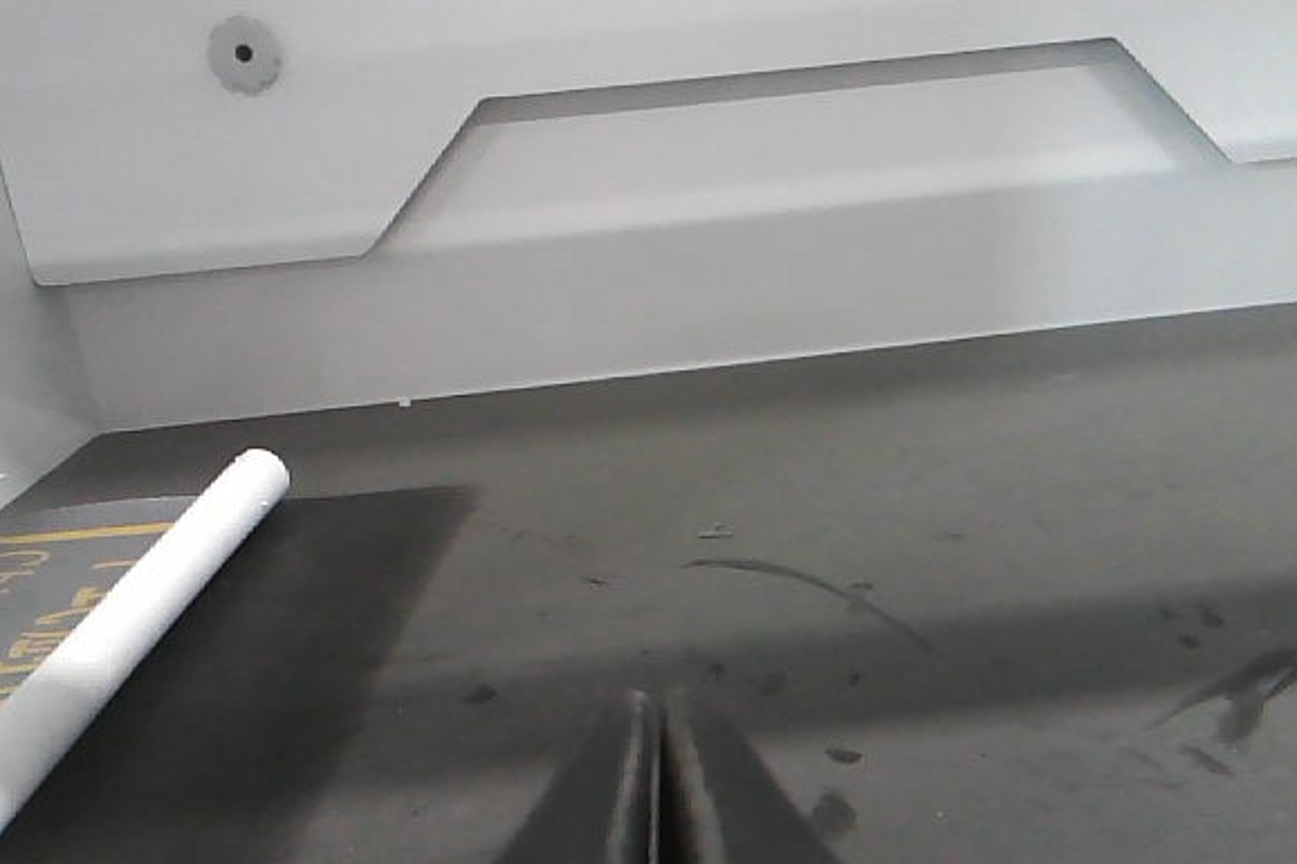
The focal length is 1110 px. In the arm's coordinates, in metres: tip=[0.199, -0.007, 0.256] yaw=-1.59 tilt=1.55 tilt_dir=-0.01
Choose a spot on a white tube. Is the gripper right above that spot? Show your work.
White tube: pixel (39, 723)
Where the gripper would land: below the image
Gap right in the image ≈ -0.252 m
Gap up in the image ≈ 0.274 m
Image right, in the arm's axes = (cos(yaw), sin(yaw)) = (cos(-1.59), sin(-1.59)) = (-0.019, -1.000)
Image up, in the arm's axes = (-sin(yaw), cos(yaw)) = (1.000, -0.019)
Move = gap right × image right + gap up × image up = -0.252 × (-0.019, -1.000) + 0.274 × (1.000, -0.019) = (0.279, 0.247) m
Goal = tip + move = (0.199, -0.007) + (0.279, 0.247) = (0.478, 0.240) m
Distance to move = √(0.279² + 0.247²) = 0.373 m
Lined up (within 0.02 m)? 0.373 ≥ 0.02, so no
